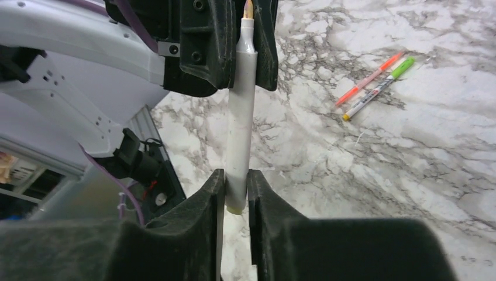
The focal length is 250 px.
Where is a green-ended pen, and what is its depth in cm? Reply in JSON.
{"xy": [400, 69], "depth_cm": 39.7}
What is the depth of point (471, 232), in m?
0.269
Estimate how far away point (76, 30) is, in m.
0.251
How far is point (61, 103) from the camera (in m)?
0.373
